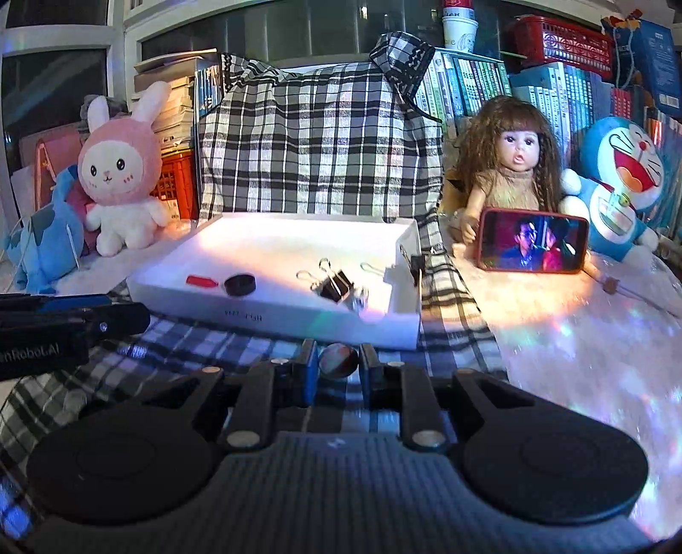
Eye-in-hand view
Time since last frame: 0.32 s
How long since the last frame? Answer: 0.32 s
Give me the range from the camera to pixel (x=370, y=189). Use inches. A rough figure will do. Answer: Looks like 18 inches.
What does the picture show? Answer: A robot gripper faces a white box lid holding small items on a checked cloth, with plush toys, a doll, a phone and books around it.
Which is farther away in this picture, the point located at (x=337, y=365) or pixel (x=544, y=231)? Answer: Pixel (x=544, y=231) is further.
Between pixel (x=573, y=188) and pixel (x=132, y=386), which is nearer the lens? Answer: That's pixel (x=132, y=386).
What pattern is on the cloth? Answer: black and white plaid
